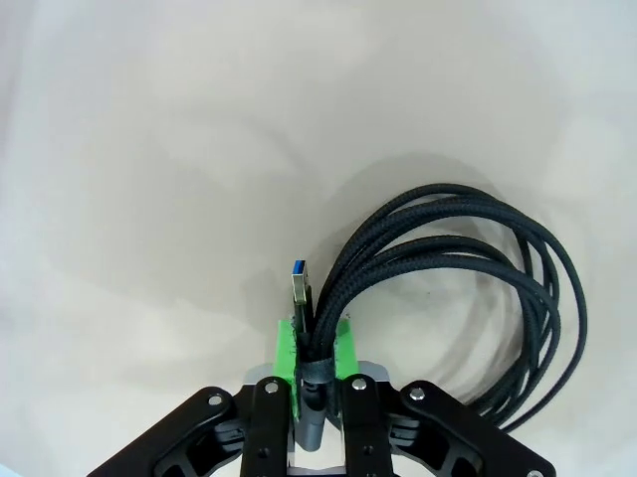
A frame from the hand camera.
Report the depth difference of the round coil at (468, 299) with respect to pixel (336, 100). In millimeters, please. Around 29 millimetres deeper.
quick q: the blue-tipped plug at (301, 286) under 200 millimetres from the cam? Return a boolean. True
I'd like to know which is nearer the camera: pixel (78, 30) or pixel (592, 245). Pixel (78, 30) is closer to the camera.
Distance, the blue-tipped plug at (301, 286) to pixel (121, 317)? In millimeters, please. About 95 millimetres, straight-line.
